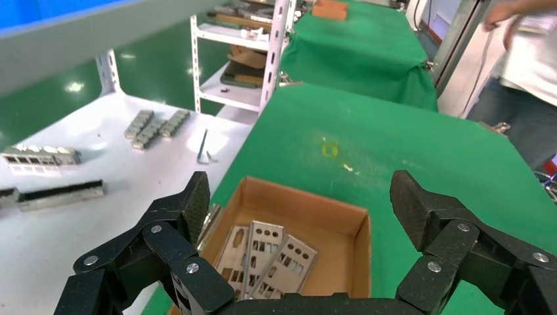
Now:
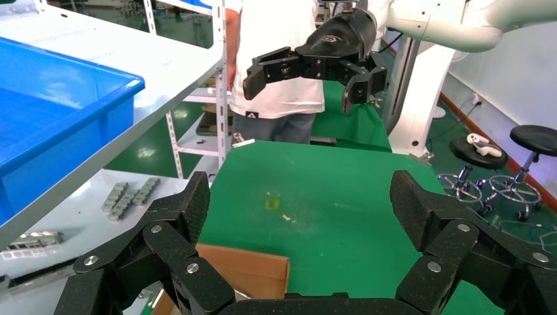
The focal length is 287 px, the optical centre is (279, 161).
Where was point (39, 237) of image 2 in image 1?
[53, 154]
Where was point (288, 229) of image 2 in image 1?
[351, 180]
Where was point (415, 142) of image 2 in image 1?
hidden
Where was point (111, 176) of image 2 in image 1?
[134, 103]
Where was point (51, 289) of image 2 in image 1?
[66, 211]
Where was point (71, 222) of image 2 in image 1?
[90, 144]
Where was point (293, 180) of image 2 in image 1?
[352, 130]
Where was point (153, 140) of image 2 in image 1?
[170, 85]
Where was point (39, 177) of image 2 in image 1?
out of view
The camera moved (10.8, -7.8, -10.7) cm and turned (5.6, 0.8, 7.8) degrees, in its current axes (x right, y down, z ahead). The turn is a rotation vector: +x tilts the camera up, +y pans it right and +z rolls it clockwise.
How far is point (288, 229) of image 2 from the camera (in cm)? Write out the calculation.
Match in image 1: (351, 180)
Lens distortion: small
With the camera's turn undone = (351, 180) rotated by (-5.6, -0.8, -7.8) degrees = (351, 198)
Shift in x = 351 - 288 = 63 px
Pixels from centre = 351 - 279 = 72 px
Depth = (focal length * move right - pixels from centre * move ahead) / shift = (287 * 10.8 - 72 * (-10.7)) / 63 = (3099.6 - (-770.4)) / 63 = 3870 / 63 = 61.4 cm
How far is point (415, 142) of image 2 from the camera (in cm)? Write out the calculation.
Match in image 1: hidden, so can't triangulate
Depth ≈ 193.6 cm
